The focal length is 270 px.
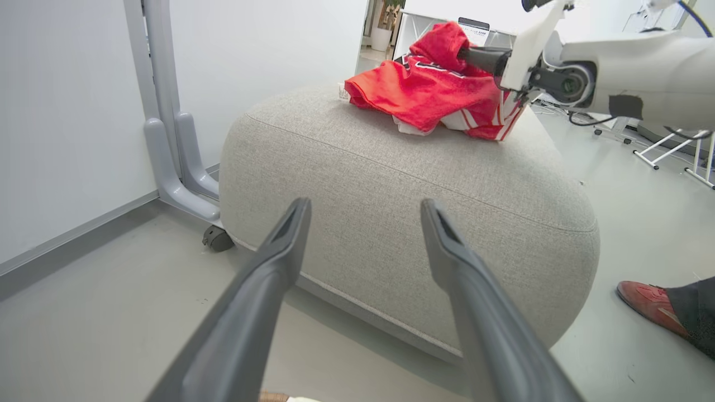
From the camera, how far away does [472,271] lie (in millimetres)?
77

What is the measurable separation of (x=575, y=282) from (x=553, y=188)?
10.5 cm

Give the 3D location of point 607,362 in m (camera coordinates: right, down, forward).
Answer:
(0.434, 0.295, 0.452)

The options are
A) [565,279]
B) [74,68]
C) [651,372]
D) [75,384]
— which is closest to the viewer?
[565,279]

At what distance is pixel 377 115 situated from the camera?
0.389 metres

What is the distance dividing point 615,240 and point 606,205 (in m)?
0.291

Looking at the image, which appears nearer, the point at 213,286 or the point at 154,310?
the point at 154,310

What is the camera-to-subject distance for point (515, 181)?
315mm

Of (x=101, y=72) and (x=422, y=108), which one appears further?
(x=101, y=72)

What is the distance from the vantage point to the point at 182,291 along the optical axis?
1.532ft

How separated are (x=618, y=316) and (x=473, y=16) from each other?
3180mm

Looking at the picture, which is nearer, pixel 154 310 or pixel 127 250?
pixel 154 310

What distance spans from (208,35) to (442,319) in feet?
2.185

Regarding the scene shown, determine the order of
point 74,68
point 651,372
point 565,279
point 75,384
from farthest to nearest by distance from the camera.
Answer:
point 651,372
point 74,68
point 75,384
point 565,279

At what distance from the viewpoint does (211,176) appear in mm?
649

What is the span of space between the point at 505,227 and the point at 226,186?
1.246 ft

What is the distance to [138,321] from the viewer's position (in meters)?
0.409

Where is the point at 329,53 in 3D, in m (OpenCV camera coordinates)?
(-0.106, -0.524, 1.016)

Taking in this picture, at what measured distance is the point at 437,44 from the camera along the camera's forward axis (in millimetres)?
366

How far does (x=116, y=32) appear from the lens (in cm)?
40.2

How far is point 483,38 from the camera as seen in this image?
2.563m

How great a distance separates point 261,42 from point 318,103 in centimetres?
42.2

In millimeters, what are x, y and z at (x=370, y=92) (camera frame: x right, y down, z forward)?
(16, -132, 357)
